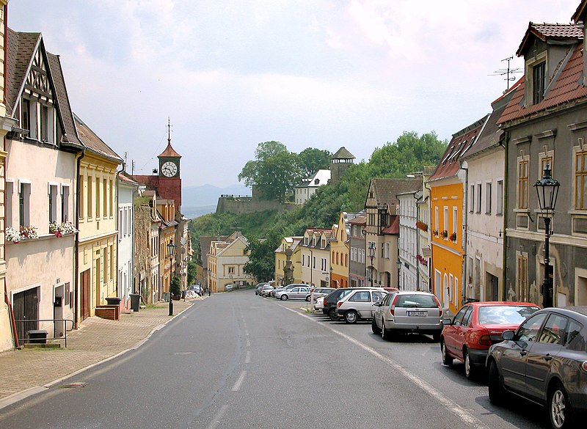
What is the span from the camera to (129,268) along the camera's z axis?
4150 cm

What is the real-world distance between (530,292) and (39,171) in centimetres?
1458

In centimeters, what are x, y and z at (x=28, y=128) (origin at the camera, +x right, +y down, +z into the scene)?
(-750, -243, 2027)

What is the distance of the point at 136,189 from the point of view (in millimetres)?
42562

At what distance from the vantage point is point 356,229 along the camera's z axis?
67.4 m

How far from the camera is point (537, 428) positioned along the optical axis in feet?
29.3

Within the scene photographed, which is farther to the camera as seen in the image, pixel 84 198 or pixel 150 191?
pixel 150 191

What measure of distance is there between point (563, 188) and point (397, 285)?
39.5 metres

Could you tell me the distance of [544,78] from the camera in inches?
766

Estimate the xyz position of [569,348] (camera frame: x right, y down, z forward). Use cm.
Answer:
(325, 158, 842)

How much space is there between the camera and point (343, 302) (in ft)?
98.5

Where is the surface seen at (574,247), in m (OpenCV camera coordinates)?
(6.52, 0.77, 16.61)

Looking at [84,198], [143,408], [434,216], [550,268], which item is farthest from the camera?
[434,216]

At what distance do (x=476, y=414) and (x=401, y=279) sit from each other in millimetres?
44942

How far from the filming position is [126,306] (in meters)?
39.3

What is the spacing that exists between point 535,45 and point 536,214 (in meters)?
4.88

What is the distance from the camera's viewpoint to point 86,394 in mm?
11750

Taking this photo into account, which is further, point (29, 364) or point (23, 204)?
point (23, 204)

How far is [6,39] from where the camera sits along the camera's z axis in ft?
58.3

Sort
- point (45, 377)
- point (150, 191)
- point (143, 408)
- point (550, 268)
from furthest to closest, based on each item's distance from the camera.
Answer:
point (150, 191) > point (550, 268) > point (45, 377) > point (143, 408)

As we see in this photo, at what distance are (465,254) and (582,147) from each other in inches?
584

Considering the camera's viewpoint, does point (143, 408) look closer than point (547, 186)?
Yes

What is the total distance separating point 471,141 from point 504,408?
2404 cm
